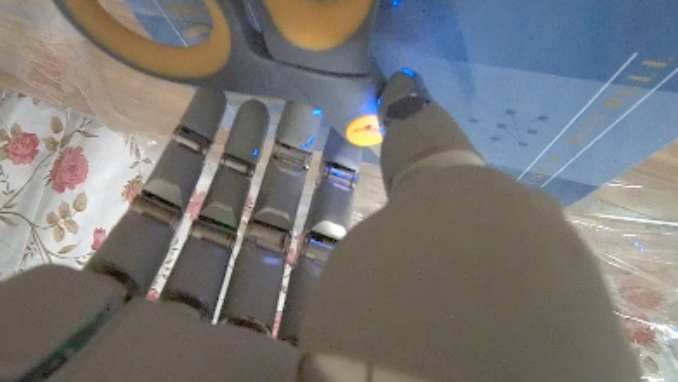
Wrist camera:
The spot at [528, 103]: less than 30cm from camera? Yes.
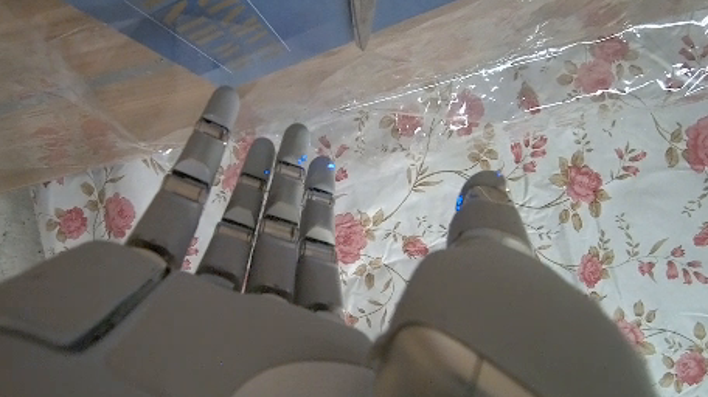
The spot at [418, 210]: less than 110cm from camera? Yes.
